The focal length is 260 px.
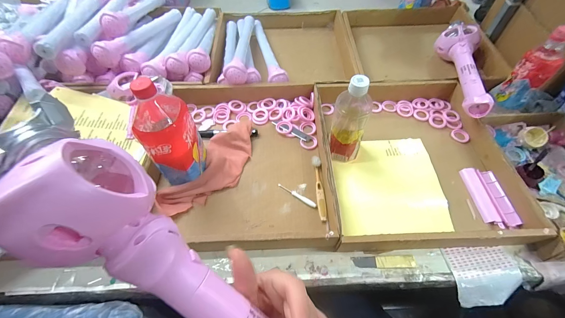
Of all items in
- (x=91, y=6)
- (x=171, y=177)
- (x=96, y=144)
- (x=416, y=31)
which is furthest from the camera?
(x=416, y=31)

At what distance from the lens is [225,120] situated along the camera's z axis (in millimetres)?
608

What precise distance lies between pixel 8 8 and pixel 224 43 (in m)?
0.640

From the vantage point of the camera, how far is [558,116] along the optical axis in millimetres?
540

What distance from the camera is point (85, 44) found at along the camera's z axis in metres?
0.587

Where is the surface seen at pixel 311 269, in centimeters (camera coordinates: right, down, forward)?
(4.8, 18.3, 42.2)

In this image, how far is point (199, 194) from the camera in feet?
1.619

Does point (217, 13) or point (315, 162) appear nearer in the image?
point (315, 162)

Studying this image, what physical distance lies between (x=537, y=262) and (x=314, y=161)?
409 millimetres

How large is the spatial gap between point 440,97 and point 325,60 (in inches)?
12.51

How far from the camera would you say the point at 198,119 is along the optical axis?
607 mm

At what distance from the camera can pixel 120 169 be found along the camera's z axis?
7.69 inches

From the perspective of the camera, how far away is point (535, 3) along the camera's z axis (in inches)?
22.95

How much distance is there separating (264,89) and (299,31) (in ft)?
1.114

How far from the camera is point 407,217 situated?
46.3 cm

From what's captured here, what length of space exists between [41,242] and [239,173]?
380 mm

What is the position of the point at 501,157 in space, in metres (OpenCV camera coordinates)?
(0.421, -0.003, 0.486)

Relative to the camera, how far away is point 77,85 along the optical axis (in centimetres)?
60.4

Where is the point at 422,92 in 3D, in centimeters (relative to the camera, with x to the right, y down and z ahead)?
(34.3, -16.5, 62.5)

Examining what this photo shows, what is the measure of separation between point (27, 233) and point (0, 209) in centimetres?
1.8

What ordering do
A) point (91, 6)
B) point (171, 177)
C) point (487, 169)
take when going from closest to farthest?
point (171, 177), point (487, 169), point (91, 6)

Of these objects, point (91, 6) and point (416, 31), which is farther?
point (416, 31)

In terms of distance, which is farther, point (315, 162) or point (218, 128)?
point (218, 128)
